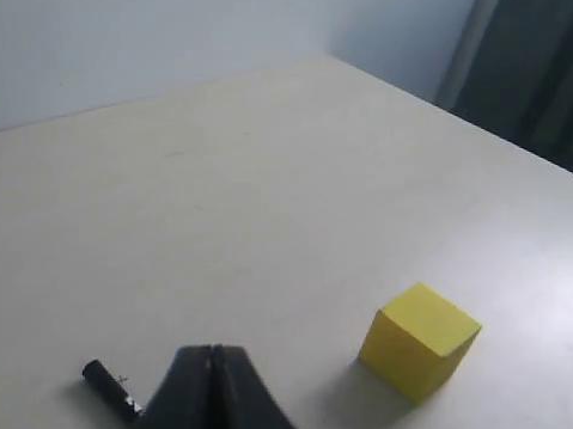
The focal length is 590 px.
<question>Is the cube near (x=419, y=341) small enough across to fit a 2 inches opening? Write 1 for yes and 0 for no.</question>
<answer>0</answer>
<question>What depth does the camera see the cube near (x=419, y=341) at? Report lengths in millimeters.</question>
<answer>446 millimeters from the camera.</answer>
